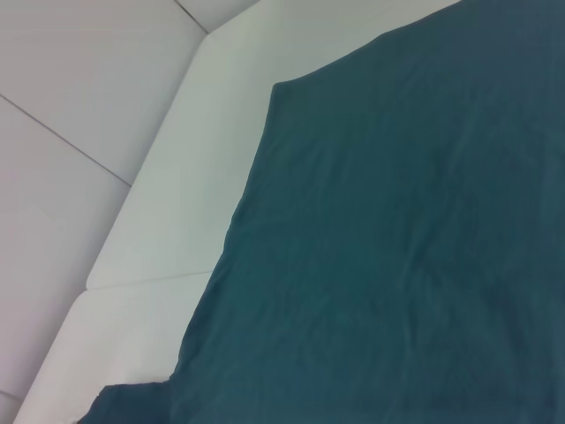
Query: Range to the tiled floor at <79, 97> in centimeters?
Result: 87.9 centimetres.
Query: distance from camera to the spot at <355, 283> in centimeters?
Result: The camera is 44.3 centimetres from the spot at <355, 283>.
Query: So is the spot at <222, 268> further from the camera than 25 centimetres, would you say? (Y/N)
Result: Y
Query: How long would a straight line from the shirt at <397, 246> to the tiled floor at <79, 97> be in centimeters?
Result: About 65.4 centimetres.
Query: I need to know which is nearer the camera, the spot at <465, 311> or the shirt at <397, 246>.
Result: Should be the spot at <465, 311>.
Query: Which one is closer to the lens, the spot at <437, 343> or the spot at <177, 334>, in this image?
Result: The spot at <437, 343>.
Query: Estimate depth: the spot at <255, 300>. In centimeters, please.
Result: The spot at <255, 300> sits about 51.8 centimetres away.
